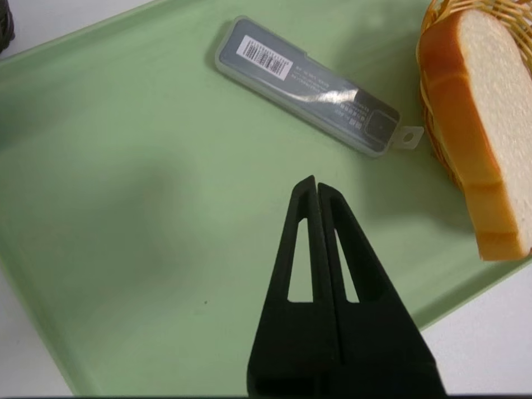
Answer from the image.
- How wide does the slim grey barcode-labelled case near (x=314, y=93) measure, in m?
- It's about 0.036 meters across.
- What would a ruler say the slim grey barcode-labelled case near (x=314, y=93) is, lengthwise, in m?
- Maybe 0.137 meters.
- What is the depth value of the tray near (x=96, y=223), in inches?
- Maybe 8.7 inches.
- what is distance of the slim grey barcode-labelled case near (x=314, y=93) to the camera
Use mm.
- Maybe 232 millimeters.
